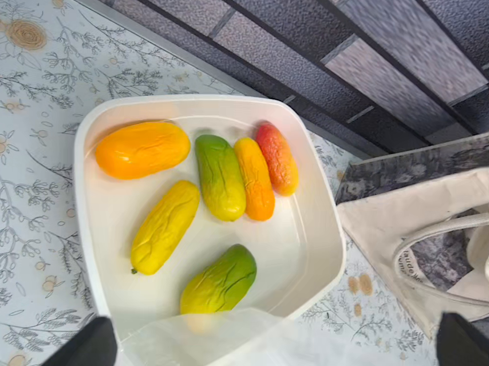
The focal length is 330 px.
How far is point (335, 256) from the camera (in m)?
0.511
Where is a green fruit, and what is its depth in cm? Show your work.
Pixel: (218, 286)
Edge pixels: (188, 313), (254, 258)
Apparent span = √((254 - 188)² + (313 - 258)²) = 86 px
Physical span ≈ 10.0 cm
Distance from the camera = focal length · physical span / apparent span = 330 · 10.0 / 86 = 38.4 cm
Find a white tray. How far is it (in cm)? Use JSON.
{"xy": [297, 245], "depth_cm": 55.0}
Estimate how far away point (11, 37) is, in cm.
38.6
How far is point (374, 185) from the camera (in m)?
0.661
